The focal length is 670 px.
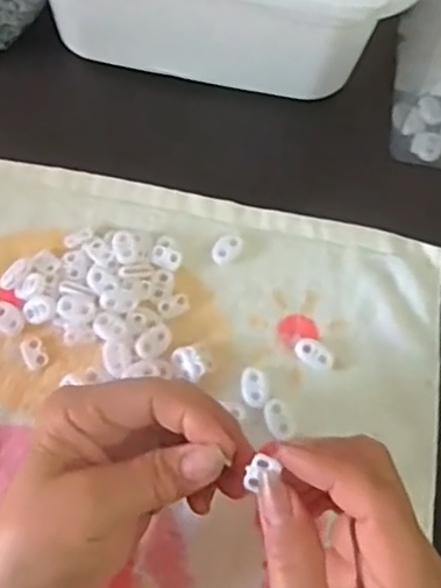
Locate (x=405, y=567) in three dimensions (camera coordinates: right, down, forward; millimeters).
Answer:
(64, 94, 255)

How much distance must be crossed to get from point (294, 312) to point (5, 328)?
0.171 metres

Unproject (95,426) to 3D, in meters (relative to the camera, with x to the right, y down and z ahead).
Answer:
(-0.055, 0.056, 0.297)

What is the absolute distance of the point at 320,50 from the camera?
0.400 meters

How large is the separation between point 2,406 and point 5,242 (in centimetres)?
9.9

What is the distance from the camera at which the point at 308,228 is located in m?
0.431

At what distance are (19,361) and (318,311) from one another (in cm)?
17.7

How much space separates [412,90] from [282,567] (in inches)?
13.36

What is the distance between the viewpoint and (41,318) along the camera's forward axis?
0.386 m

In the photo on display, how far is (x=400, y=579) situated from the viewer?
0.255 metres

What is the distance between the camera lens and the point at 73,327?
0.383m

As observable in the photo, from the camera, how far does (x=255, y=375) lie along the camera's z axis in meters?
0.389

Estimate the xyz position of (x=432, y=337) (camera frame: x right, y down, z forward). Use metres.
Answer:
(0.123, 0.023, 0.409)

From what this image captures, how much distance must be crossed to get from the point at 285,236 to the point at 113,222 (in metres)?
0.110

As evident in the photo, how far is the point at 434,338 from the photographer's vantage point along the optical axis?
408 millimetres

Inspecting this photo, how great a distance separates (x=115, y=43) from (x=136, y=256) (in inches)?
5.91

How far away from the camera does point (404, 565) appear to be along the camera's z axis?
25.5cm

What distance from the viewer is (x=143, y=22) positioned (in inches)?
15.95
